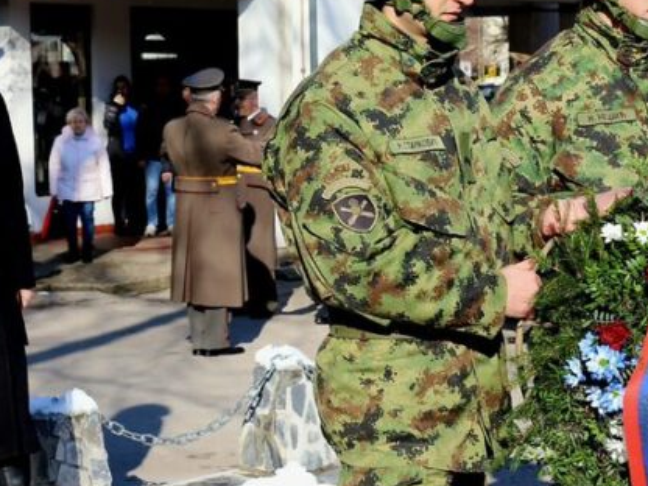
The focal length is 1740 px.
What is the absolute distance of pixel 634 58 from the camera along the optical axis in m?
5.21

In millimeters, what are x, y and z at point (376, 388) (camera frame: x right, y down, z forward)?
(123, 343, 4117)

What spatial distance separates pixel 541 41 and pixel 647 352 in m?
18.9

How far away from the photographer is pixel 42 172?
71.2 feet

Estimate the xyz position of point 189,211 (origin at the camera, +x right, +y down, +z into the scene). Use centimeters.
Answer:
(-102, -24, 1319)

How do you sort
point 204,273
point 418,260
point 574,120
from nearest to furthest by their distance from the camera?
point 418,260 → point 574,120 → point 204,273

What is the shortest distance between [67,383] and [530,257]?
24.2 ft

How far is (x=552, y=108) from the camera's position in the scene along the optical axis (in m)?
5.15

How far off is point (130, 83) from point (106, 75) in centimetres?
39

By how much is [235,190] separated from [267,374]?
4965 mm

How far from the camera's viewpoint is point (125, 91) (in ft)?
70.3

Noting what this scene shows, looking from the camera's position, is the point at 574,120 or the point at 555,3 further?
the point at 555,3

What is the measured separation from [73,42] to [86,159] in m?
3.51

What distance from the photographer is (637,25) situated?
16.9ft

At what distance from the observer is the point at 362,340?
163 inches

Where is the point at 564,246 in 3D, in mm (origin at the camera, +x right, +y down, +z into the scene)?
(595, 10, 4319)

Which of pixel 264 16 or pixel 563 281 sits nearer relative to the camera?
pixel 563 281

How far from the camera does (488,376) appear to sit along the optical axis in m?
4.25

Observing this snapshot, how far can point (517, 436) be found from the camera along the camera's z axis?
4.32m

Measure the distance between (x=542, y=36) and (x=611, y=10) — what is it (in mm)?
17671

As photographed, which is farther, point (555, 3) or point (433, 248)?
point (555, 3)

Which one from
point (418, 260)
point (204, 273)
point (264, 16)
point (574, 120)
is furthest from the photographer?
point (264, 16)

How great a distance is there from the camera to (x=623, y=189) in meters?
4.86
